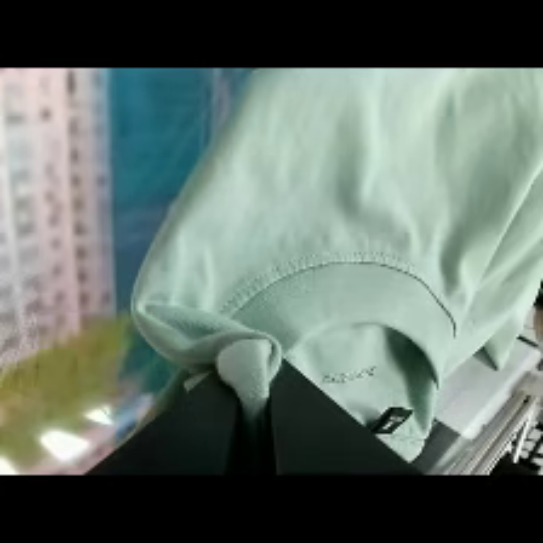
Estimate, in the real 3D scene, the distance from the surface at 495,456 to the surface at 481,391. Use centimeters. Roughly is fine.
12
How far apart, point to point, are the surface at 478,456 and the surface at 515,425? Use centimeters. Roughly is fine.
10
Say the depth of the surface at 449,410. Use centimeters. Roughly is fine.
59
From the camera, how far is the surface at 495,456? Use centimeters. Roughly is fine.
69
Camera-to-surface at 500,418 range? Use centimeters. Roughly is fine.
75
